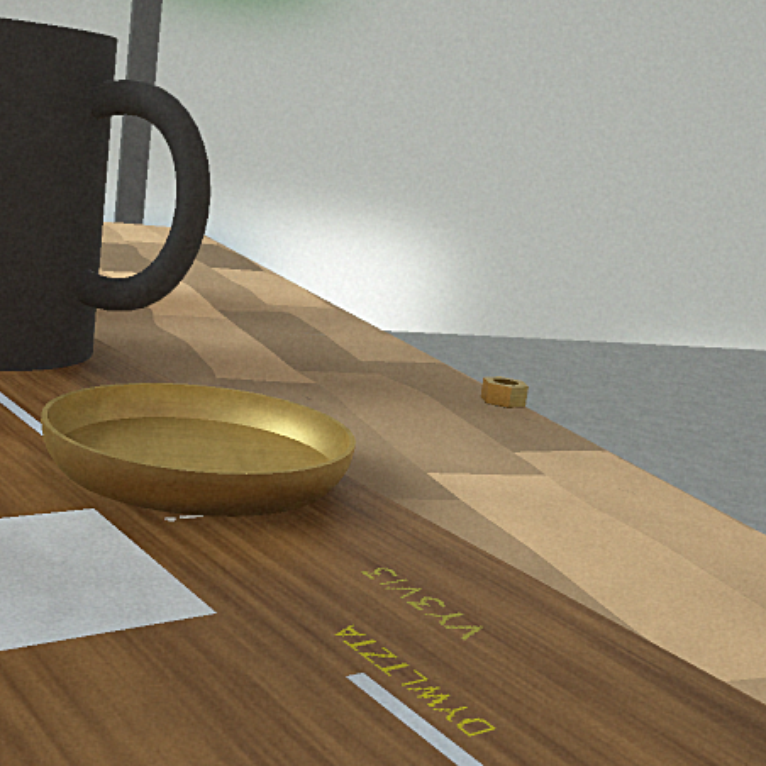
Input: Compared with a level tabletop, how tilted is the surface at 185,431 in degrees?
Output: 0
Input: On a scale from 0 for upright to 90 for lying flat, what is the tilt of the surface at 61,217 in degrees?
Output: 0
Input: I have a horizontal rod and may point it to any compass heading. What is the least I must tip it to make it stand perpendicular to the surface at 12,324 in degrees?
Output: 0
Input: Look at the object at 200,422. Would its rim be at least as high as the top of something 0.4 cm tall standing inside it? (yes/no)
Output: yes
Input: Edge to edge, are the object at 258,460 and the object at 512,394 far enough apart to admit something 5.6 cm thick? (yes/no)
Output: yes
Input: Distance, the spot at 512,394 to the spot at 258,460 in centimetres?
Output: 12.1
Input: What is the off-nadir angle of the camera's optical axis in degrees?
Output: 77
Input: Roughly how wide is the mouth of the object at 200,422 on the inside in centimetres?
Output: 6.7
